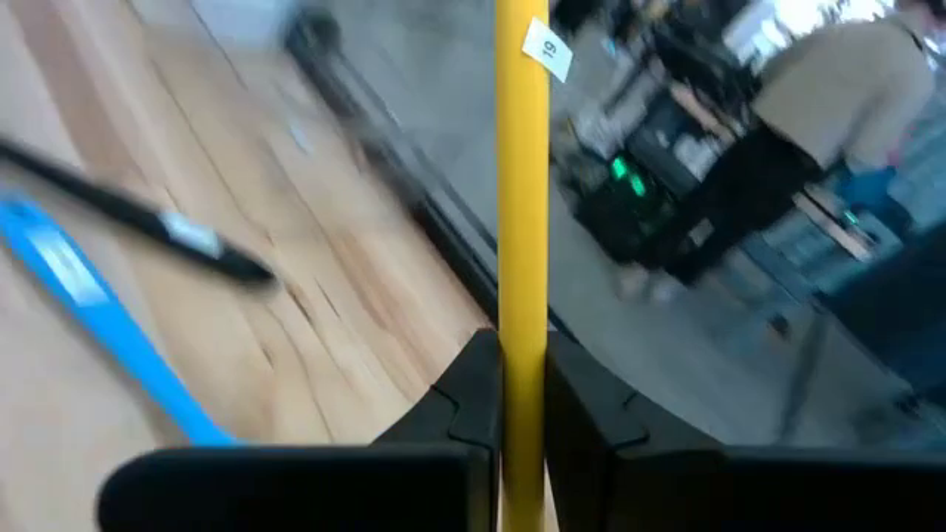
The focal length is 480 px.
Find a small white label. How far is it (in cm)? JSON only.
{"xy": [188, 234], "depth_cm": 28.1}
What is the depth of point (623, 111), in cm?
366.0
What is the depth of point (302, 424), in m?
0.26
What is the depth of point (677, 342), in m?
2.54
